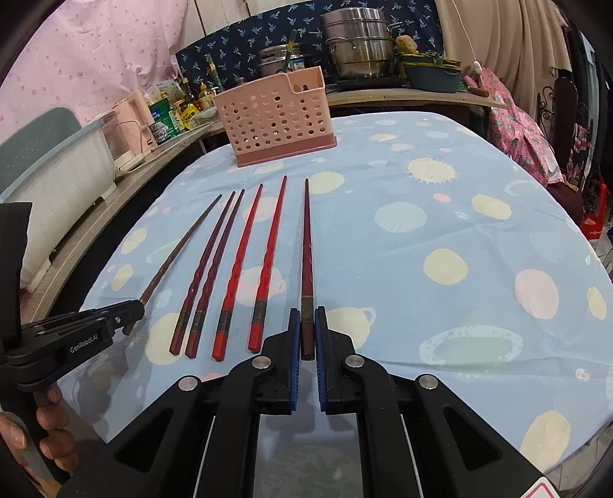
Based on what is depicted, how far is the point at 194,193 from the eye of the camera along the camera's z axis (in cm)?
37.2

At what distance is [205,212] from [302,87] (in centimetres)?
27.8

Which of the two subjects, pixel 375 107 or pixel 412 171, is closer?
pixel 412 171

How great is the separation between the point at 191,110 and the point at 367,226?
112.8cm

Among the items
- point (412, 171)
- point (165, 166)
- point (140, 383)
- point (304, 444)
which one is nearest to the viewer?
point (304, 444)

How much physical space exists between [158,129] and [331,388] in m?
1.05

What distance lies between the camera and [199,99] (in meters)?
0.91

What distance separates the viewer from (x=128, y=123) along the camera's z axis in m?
0.52

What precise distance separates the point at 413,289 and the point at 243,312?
0.12 m

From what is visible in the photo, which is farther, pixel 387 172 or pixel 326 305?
pixel 387 172

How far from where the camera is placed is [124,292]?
9.04 inches

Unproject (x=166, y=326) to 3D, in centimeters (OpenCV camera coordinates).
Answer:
(-12.6, 6.1, 17.9)

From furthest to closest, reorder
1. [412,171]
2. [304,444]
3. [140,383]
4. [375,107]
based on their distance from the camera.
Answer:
[375,107] > [412,171] > [140,383] > [304,444]

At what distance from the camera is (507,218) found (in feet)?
0.56

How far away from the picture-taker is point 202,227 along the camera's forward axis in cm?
27.9

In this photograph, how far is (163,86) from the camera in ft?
2.72

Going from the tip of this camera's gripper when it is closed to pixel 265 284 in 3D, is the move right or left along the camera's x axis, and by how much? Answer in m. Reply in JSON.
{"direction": "left", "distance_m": 0.035}

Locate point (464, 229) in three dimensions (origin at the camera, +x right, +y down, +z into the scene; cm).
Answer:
(13.8, -2.5, 17.6)

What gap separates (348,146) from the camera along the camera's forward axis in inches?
14.08

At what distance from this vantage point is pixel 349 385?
0.07m

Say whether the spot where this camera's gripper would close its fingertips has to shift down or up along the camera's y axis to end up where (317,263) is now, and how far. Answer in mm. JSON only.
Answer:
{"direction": "up", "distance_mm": 32}

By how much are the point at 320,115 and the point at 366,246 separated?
0.27 m

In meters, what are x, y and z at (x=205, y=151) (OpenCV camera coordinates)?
(-0.361, -0.373, 0.725)

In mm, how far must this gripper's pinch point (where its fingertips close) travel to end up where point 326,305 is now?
35

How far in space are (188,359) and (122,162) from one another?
686 millimetres

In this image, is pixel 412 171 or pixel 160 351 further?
pixel 412 171

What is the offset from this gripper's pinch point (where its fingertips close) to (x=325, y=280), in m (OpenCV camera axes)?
(0.012, -0.019, 0.048)
